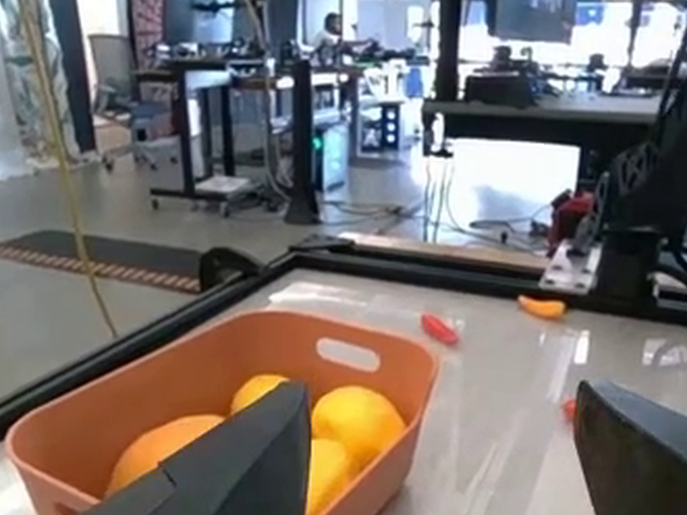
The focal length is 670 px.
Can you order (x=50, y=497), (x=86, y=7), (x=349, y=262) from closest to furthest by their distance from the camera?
(x=50, y=497)
(x=349, y=262)
(x=86, y=7)

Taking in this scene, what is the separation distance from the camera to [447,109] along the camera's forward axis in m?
1.337

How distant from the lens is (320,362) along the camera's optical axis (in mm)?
437

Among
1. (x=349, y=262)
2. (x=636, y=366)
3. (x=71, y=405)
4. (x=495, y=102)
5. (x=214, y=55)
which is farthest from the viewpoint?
(x=214, y=55)

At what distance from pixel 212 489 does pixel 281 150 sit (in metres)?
5.105

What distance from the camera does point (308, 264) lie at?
801mm

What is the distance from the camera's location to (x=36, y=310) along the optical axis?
3020mm

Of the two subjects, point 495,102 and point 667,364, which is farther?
point 495,102

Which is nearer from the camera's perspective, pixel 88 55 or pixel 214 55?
pixel 214 55

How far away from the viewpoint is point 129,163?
5.797 metres

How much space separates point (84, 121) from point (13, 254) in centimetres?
198.4

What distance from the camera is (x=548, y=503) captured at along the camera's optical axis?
1.237 ft

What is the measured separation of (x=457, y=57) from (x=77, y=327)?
6.974 feet

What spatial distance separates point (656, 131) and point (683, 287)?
0.676 ft

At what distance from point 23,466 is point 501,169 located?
4.271m

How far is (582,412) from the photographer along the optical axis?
0.335ft

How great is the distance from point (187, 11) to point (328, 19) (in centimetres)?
92.3

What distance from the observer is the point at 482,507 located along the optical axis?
376mm

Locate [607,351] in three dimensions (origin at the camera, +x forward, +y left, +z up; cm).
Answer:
(57.5, -23.3, -8.3)

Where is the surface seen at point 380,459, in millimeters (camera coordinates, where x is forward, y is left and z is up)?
(336, -19, -103)

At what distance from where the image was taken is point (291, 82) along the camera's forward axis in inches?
174.45

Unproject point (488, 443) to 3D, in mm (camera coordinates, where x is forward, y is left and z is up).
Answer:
(439, -98, -125)

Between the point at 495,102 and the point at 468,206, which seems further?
the point at 468,206
